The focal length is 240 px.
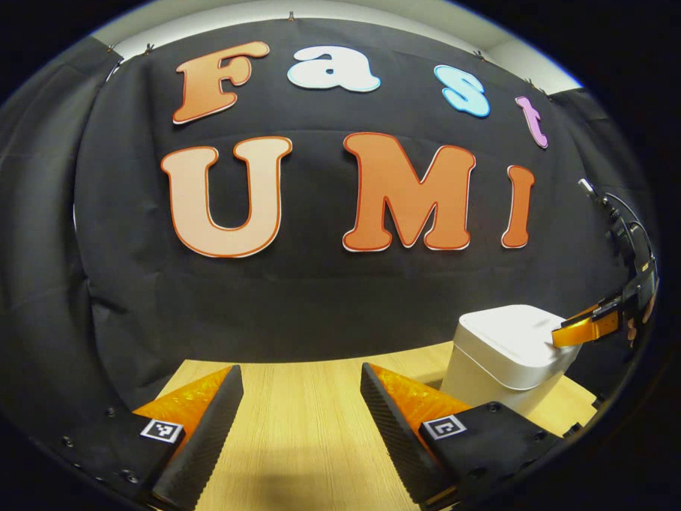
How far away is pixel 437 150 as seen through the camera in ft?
1.693

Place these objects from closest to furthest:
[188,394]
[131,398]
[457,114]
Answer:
[188,394] → [131,398] → [457,114]

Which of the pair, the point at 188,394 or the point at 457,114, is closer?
the point at 188,394

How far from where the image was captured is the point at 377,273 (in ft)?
1.876

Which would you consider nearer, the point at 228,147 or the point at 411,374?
the point at 228,147

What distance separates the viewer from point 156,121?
368 mm

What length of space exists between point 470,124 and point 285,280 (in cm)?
72.7

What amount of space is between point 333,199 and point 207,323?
1.525 feet

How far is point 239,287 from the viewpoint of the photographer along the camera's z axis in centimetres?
51.6

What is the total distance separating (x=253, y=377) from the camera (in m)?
0.540

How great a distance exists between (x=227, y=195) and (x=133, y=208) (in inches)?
9.66

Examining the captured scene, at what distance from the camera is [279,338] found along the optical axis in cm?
57.4

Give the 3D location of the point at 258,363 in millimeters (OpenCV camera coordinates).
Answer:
(-222, 346, 584)

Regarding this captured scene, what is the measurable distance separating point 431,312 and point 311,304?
349mm

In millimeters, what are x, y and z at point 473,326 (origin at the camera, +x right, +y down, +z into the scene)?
(242, 135, 362)

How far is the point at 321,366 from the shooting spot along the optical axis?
0.619 meters

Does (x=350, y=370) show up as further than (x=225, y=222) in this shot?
Yes

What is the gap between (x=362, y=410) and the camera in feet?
1.514

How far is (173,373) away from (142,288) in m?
0.330

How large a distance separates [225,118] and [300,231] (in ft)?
1.143

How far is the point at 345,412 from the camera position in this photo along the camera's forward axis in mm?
451

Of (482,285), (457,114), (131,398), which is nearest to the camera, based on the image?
(131,398)

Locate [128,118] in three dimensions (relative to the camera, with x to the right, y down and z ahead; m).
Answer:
(-0.483, -0.401, 0.311)
